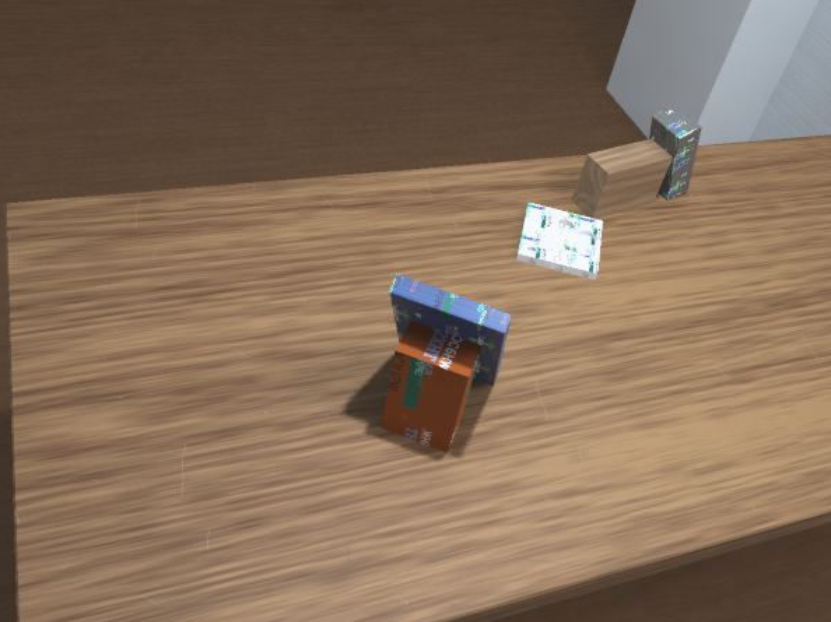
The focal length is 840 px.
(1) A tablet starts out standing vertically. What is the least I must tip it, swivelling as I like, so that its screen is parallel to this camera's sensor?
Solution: Approx. 45 degrees
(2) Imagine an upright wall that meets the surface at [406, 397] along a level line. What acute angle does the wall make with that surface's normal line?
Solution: Approx. 90 degrees
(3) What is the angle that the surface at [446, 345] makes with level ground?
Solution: Approx. 0 degrees
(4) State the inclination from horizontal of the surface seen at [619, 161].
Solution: Approx. 0 degrees
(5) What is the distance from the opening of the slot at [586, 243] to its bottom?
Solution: Approx. 0.6 cm
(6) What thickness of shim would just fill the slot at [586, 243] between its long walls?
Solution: Approx. 2.2 cm
